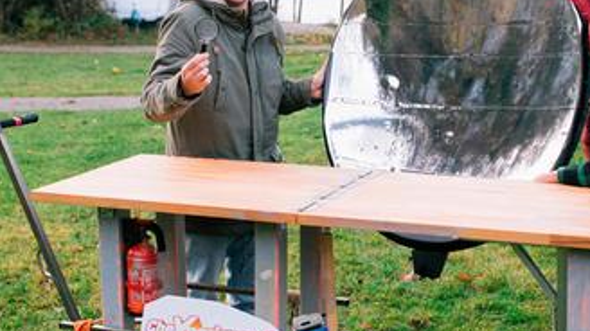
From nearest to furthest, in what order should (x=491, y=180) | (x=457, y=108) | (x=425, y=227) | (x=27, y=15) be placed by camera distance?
(x=425, y=227) < (x=491, y=180) < (x=457, y=108) < (x=27, y=15)

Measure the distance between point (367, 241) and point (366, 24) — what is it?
2612 mm

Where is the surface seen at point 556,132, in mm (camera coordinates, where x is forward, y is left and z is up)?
(3881, -961, 122)

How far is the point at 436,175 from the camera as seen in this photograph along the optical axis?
3849 millimetres

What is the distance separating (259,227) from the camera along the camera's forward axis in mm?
3327

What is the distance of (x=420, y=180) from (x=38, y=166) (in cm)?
660

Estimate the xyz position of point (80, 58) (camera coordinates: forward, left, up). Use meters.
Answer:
(23.81, 4.74, 2.37)

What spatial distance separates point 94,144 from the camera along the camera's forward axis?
10726 millimetres

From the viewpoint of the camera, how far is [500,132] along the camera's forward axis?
4.14 metres

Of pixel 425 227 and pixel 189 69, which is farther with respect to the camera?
pixel 189 69

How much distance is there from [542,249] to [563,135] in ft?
9.18

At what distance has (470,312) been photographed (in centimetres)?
555

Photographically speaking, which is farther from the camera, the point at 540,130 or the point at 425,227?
the point at 540,130

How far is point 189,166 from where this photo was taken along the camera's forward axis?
388 centimetres

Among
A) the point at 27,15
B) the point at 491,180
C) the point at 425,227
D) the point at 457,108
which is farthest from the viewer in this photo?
the point at 27,15

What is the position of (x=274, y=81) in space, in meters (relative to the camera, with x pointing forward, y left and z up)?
(4.12, 0.08, 0.32)

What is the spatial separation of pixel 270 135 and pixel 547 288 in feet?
3.95

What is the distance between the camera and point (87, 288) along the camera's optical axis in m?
6.04

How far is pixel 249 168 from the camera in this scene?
3.84 metres

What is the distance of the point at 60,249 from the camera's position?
679 cm

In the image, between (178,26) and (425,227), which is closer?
(425,227)

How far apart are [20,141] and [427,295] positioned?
6.34 m

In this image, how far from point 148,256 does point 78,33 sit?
27.2m
